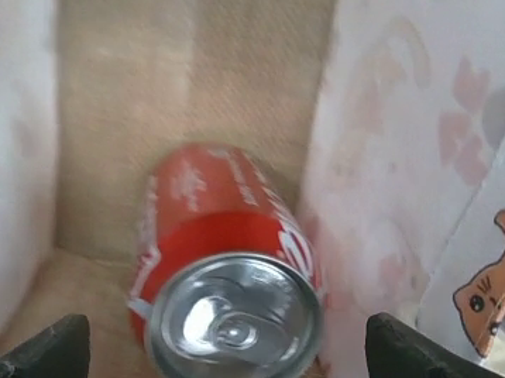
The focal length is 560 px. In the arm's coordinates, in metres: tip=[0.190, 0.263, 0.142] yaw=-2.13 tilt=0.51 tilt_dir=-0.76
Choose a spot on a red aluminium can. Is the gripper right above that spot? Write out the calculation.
Red aluminium can: at (226, 292)
Where the gripper would land: (223, 305)
Error right in the picture ~ 0.000 m
Error up in the picture ~ 0.004 m
Picture right, in the arm's axes = (cos(yaw), sin(yaw)) = (cos(-2.13), sin(-2.13)) = (-0.531, -0.848)
Picture up, in the arm's axes = (-sin(yaw), cos(yaw)) = (0.848, -0.531)
Move = error right * picture right + error up * picture up = 0.000 * (-0.531, -0.848) + 0.004 * (0.848, -0.531) = (0.003, -0.002) m
New position = tip + move = (0.190, 0.263) + (0.003, -0.002) = (0.193, 0.261) m
Distance to move = sqrt(0.003**2 + (-0.002)**2) = 0.004 m
Lined up (within 0.02 m)? 0.004 < 0.02, so yes
